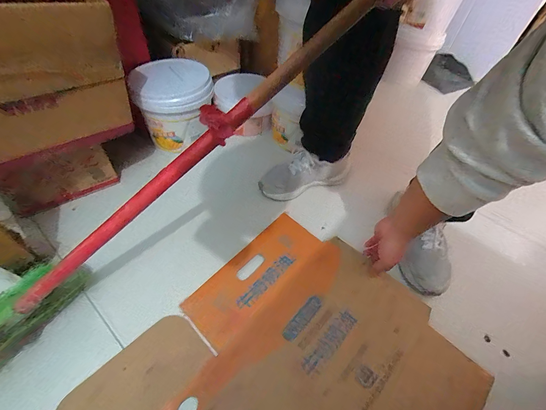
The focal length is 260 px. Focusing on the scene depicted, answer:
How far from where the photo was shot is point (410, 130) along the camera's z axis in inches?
48.54

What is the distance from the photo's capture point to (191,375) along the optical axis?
430 mm

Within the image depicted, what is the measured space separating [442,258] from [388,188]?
0.78m

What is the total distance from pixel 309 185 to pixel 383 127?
76.3 cm

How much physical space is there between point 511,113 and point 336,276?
0.38 m

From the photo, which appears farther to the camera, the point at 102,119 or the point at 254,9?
the point at 254,9

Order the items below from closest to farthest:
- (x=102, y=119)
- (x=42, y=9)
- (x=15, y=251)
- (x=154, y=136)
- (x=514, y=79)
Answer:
(x=514, y=79) → (x=42, y=9) → (x=15, y=251) → (x=102, y=119) → (x=154, y=136)

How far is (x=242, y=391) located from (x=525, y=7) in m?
1.60

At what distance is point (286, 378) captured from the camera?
428 millimetres

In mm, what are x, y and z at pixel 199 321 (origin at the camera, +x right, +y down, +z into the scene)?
(-134, 214, 480)

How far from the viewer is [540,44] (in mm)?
208

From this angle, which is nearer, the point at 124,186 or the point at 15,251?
the point at 15,251

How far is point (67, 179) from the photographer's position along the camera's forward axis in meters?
0.57

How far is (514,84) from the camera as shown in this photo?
0.22 metres

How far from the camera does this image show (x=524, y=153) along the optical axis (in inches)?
9.29

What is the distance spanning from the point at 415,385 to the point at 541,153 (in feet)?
1.30

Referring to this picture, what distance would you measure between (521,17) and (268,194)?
126.9cm

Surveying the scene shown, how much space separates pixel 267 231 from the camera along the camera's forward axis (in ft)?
1.91

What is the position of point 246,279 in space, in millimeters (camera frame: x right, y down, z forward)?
(-53, 151, 529)

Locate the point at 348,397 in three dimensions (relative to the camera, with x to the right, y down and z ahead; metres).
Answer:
(0.119, 0.305, 0.412)

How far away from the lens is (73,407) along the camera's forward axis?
0.38m

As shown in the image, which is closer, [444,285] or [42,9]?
[42,9]

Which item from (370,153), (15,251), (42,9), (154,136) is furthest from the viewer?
(370,153)
